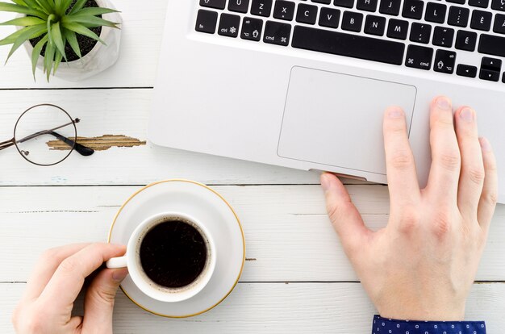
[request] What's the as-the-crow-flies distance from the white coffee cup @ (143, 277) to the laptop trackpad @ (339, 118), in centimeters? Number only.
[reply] 20.6
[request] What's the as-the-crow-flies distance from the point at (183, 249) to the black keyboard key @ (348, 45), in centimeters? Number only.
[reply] 21.9
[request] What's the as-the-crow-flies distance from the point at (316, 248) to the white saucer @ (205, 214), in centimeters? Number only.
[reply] 10.3
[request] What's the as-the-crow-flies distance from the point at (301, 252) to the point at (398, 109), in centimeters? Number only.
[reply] 15.1
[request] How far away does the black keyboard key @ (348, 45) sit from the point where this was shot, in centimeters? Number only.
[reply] 58.7
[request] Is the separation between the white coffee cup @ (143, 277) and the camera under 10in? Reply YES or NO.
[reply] NO.
